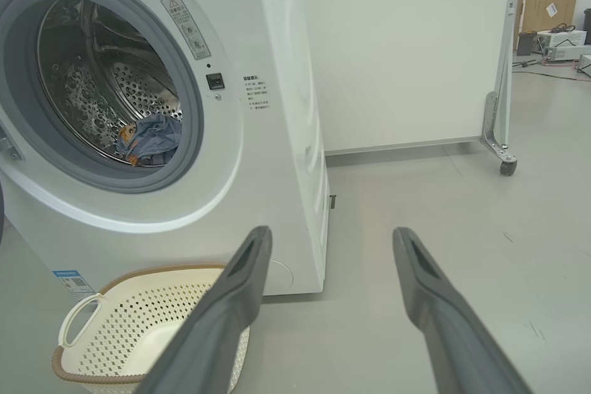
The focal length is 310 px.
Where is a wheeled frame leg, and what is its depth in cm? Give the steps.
Position in the image: (498, 149)
Edges: (485, 104), (506, 175)
Size in pixels = sqrt((506 - 485)^2 + (175 - 104)^2) = 74 px
Physical size: about 24.8 cm
Depth = focal length * physical size / size in pixels = 310 * 24.8 / 74 = 103.9 cm
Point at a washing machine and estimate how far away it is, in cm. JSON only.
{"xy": [61, 60], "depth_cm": 62.7}
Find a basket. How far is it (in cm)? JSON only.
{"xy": [148, 300], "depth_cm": 61.4}
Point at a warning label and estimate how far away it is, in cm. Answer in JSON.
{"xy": [173, 4], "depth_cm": 37.1}
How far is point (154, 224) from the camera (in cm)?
56.1
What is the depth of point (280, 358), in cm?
55.4
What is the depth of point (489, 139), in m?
1.055
